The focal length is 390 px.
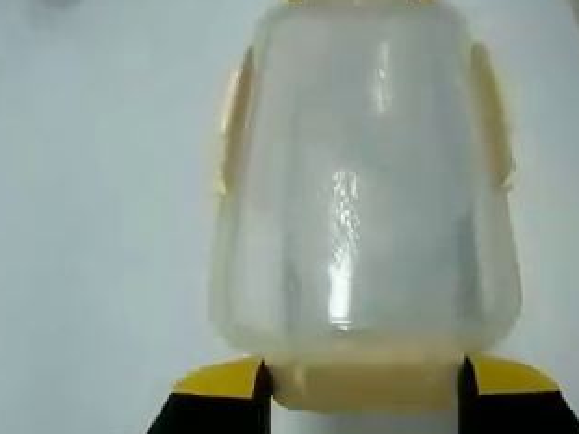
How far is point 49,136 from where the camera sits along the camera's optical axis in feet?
1.150

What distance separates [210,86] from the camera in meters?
0.307

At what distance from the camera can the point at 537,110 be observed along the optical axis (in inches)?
8.91

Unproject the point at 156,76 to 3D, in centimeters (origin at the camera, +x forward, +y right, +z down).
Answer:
(33.1, -12.7, -12.2)

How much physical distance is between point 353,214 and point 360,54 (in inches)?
3.67

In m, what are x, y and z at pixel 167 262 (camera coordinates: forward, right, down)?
(0.259, -0.084, 0.031)

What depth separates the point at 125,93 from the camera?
0.336m

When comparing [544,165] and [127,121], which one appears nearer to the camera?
[544,165]

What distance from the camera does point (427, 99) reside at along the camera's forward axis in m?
0.195

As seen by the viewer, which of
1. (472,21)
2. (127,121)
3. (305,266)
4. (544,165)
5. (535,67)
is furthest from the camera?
(127,121)

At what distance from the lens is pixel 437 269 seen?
0.166 metres

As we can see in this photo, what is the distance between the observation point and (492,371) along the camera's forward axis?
0.091 m

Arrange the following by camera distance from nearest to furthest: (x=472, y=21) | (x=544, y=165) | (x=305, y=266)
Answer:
(x=305, y=266) < (x=544, y=165) < (x=472, y=21)

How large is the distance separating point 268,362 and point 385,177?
109 mm

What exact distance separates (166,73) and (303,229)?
22.8 centimetres

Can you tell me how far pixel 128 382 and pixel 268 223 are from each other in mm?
157

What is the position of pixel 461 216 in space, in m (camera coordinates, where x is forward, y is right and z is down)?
(0.172, 0.080, 0.000)

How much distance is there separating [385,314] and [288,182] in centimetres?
7.9

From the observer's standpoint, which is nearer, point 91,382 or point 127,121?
point 91,382

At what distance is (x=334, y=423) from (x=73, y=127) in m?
0.341

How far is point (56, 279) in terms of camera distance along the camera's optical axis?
0.283m

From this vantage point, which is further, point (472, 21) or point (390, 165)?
point (472, 21)

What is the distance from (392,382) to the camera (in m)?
0.109
